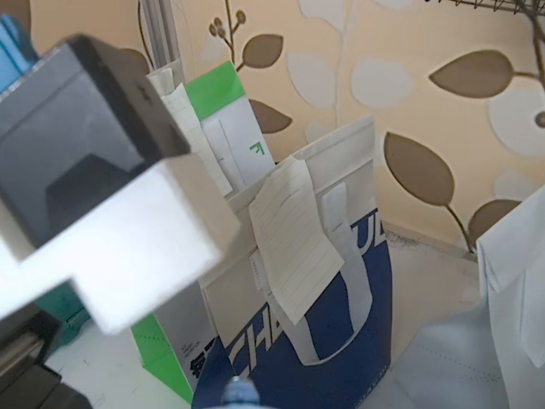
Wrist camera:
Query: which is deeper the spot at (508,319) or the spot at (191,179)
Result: the spot at (508,319)
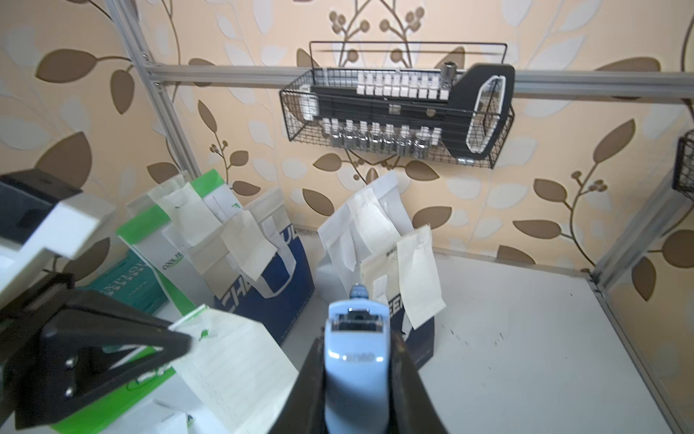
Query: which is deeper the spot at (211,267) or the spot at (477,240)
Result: the spot at (477,240)
